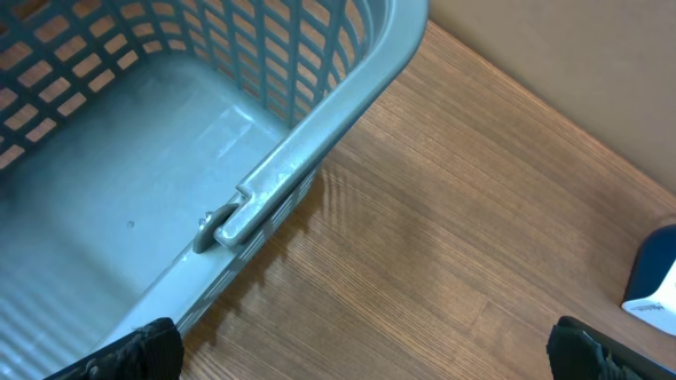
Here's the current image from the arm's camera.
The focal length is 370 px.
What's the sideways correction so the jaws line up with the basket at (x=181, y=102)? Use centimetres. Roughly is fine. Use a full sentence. The left/right gap between the gripper fingers and the basket at (x=181, y=102) measures 20 centimetres to the left.
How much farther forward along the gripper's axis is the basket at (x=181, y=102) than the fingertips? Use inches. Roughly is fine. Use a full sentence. The along-axis distance from the fingertips to the basket at (x=181, y=102) works out to 13 inches.
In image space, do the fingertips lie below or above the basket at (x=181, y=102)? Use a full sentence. The fingertips appear below the basket at (x=181, y=102) in the camera image.
